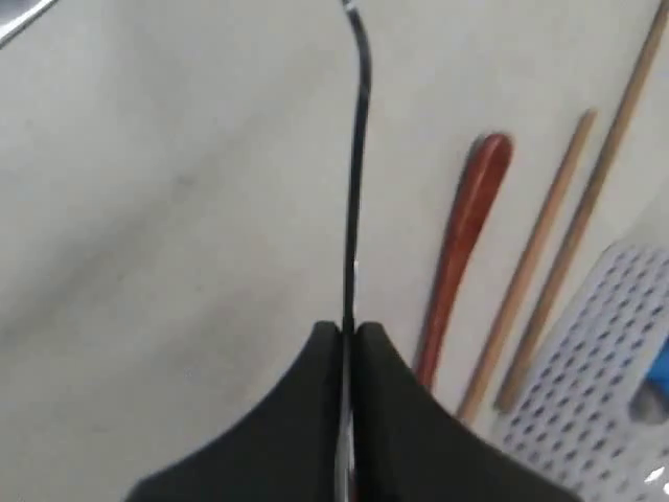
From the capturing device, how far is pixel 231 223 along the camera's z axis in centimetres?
17.2

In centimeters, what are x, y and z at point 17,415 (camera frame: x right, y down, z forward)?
(-8.9, 5.2, 14.5)

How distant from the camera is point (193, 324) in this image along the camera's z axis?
17.0cm

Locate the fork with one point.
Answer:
(358, 188)

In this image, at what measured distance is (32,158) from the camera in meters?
0.140

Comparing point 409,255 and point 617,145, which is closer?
point 409,255

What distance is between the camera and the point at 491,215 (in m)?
0.241

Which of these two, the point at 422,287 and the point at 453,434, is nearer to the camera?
the point at 453,434

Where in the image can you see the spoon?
(465,246)

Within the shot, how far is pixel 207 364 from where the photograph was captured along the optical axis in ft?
0.570

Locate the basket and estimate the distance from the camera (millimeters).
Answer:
(601,366), 260 millimeters

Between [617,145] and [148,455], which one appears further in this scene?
[617,145]

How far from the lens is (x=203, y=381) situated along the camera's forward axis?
0.569 ft

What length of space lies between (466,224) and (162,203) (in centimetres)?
12.5

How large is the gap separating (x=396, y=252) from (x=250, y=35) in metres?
0.100

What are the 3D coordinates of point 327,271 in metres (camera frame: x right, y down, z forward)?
(-0.002, 0.016, 0.195)

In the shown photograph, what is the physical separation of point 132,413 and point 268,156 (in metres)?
0.093

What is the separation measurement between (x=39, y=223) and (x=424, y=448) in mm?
124

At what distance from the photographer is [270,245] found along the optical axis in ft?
0.594

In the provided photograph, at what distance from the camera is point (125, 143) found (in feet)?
0.499
